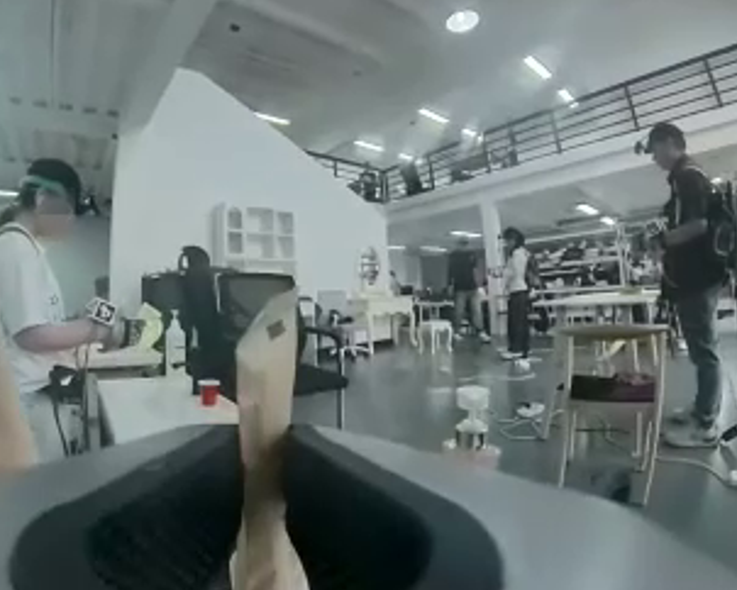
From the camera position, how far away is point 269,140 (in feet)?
13.471

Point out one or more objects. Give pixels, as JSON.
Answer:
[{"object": "brown paper-wrapped toothbrush", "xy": [267, 457]}]

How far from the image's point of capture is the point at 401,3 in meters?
5.138

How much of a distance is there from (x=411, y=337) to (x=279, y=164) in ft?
9.702

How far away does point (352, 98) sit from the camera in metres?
7.287

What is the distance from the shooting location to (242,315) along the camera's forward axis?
6.243 feet

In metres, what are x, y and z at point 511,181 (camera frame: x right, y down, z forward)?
(2.166, -1.613, 5.376)

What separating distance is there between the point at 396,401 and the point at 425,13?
6.216 metres

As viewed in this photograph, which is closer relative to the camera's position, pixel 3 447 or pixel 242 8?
pixel 3 447

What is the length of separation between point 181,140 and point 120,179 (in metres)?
1.074

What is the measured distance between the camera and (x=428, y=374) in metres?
3.692

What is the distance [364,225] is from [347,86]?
396.4 centimetres

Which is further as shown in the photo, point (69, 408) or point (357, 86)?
point (357, 86)

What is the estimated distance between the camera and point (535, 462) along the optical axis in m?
1.743

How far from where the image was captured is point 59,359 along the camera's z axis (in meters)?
0.837

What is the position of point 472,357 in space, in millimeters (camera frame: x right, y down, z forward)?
(1203, 722, 4395)

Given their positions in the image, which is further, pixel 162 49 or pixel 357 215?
pixel 357 215

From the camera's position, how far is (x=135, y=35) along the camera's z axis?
5.589 ft
